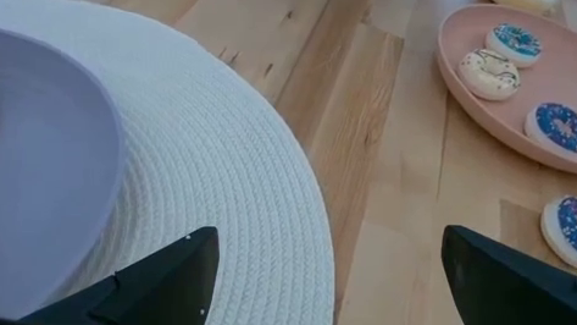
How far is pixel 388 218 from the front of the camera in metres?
0.23

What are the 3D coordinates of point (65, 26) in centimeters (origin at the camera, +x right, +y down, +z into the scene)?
(-15.1, -9.2, 27.2)

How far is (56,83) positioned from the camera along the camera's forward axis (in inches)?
8.91

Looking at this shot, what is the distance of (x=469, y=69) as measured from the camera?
307 millimetres

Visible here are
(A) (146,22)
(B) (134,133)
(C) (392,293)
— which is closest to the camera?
(C) (392,293)

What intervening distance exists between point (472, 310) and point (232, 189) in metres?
0.15

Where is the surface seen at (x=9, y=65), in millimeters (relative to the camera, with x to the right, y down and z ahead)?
(-159, -55, 229)

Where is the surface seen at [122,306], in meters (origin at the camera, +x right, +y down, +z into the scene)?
(-0.027, 0.023, 0.063)

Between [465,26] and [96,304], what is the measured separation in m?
0.37

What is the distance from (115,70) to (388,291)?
0.694ft

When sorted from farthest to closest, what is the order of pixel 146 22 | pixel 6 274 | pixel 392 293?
pixel 146 22 → pixel 392 293 → pixel 6 274

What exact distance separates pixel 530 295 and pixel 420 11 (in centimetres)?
37.4

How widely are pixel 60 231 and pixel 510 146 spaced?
280 millimetres

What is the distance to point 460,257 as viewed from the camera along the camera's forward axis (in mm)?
95

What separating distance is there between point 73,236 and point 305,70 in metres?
0.19

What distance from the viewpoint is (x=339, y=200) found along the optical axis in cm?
23.0

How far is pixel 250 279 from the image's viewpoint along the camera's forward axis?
0.614 feet

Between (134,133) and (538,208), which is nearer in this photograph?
(134,133)

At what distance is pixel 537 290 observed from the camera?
6.8cm

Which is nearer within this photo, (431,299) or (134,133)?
(431,299)

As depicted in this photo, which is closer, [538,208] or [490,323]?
[490,323]

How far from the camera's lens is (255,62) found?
0.29 metres

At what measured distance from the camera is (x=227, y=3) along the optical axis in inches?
13.13
